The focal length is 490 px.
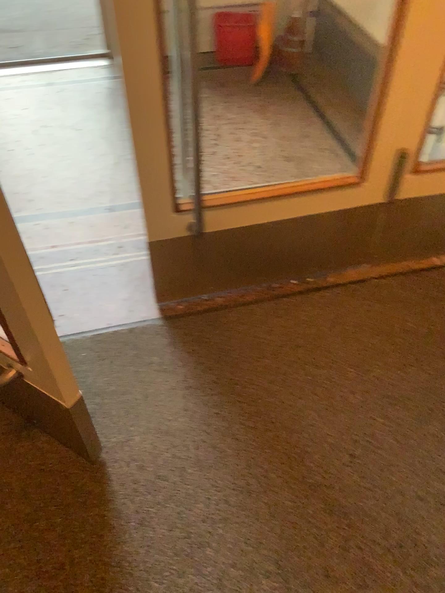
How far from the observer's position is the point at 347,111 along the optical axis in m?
2.83

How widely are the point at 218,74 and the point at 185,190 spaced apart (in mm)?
1797

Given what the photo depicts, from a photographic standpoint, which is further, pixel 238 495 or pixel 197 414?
pixel 197 414

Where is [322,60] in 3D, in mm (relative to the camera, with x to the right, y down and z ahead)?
(642, -1469, 3143)

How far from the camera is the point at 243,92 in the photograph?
3096 mm

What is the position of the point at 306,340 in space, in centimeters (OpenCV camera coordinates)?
(29, 17, 171)

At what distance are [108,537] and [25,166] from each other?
6.22 feet

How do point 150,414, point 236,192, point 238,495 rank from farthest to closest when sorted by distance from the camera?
1. point 236,192
2. point 150,414
3. point 238,495

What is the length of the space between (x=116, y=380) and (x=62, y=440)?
0.28 m

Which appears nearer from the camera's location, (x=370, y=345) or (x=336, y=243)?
(x=370, y=345)

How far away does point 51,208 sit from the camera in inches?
88.1

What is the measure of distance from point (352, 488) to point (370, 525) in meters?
0.10

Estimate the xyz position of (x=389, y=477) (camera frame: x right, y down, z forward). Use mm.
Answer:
(467, 521, 1372)

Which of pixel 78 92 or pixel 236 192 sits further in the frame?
pixel 78 92

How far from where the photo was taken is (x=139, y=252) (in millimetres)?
2037

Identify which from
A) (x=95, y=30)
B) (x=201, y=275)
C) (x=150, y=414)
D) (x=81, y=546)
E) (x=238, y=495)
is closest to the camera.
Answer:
(x=81, y=546)

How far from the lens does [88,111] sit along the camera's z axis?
2928 mm

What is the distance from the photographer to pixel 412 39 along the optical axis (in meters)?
1.37

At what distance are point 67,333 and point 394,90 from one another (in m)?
1.31

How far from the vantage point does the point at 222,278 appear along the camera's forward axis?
1856 mm

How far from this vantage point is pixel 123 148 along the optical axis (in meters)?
2.63

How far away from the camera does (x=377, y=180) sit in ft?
5.60

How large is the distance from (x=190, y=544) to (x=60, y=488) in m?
0.39
